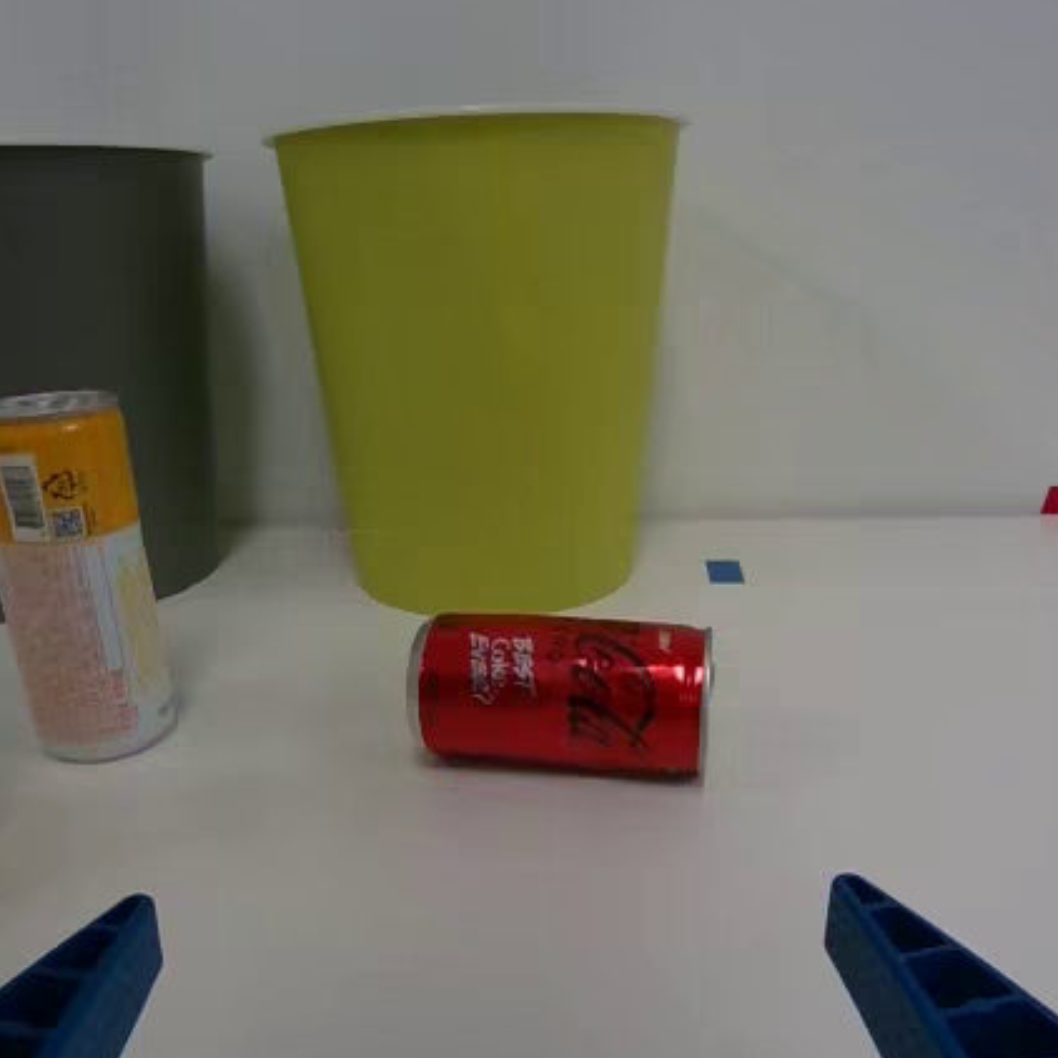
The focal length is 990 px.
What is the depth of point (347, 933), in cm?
28.3
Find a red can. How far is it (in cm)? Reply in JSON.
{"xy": [535, 690], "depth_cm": 33.8}
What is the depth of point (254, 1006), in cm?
25.7
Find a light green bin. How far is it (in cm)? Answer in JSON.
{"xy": [485, 339], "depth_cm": 44.3}
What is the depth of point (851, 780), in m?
0.35
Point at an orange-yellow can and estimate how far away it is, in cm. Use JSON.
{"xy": [58, 495], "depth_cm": 33.6}
